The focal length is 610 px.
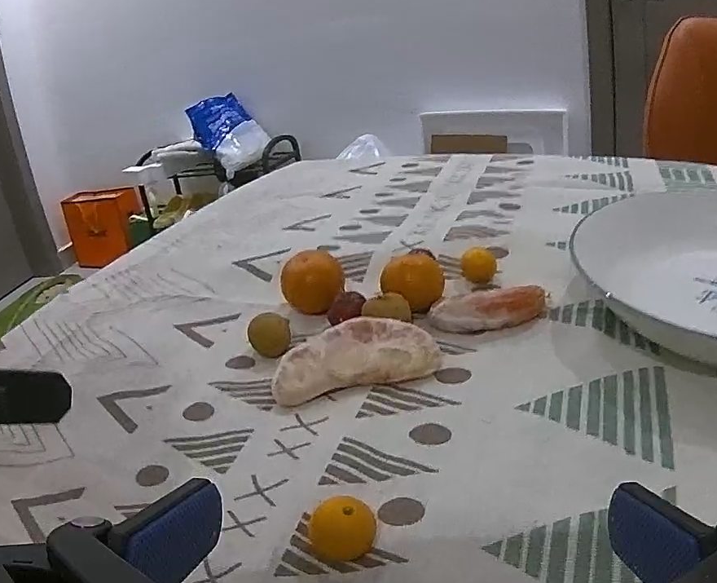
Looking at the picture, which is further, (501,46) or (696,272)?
(501,46)

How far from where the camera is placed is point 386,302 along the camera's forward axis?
34.5 cm

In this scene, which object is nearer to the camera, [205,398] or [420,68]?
[205,398]

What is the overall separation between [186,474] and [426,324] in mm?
164

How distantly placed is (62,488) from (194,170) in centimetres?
202.1

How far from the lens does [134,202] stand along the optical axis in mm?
2475

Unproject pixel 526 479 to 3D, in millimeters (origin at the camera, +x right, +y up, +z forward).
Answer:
(68, -76, 233)

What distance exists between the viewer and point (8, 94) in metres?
2.39

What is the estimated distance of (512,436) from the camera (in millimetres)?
257

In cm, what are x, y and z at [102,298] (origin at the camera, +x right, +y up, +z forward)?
(-21.2, -0.3, 47.3)

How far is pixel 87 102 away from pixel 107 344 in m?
2.48

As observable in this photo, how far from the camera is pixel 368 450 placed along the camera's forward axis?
0.27 meters

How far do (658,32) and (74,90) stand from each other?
2357 mm

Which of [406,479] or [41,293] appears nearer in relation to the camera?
[406,479]

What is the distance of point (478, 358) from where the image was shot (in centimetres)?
31.7

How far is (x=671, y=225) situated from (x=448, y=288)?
0.16 meters

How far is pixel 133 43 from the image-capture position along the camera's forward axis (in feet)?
7.29

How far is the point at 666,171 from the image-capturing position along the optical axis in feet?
1.77

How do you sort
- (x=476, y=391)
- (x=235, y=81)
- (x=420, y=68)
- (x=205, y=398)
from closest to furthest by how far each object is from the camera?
(x=476, y=391) < (x=205, y=398) < (x=420, y=68) < (x=235, y=81)

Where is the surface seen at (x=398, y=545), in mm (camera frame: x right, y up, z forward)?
(14, -95, 215)

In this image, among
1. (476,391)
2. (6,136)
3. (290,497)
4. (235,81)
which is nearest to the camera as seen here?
(290,497)

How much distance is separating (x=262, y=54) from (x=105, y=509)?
79.53 inches

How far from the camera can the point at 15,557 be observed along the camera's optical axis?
0.252ft
